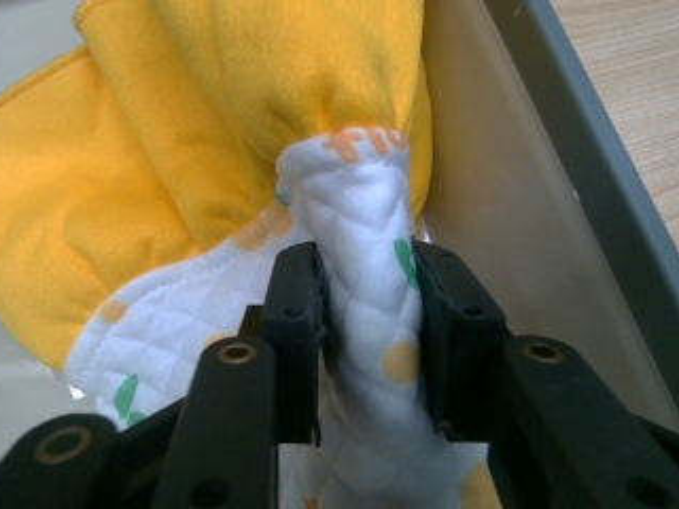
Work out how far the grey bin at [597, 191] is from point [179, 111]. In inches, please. Approximately 4.0 inches.
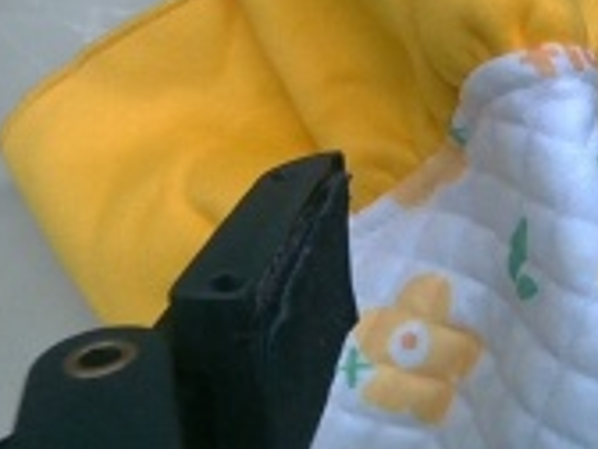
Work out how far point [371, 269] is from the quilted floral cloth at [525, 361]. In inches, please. Approximately 1.9 inches.
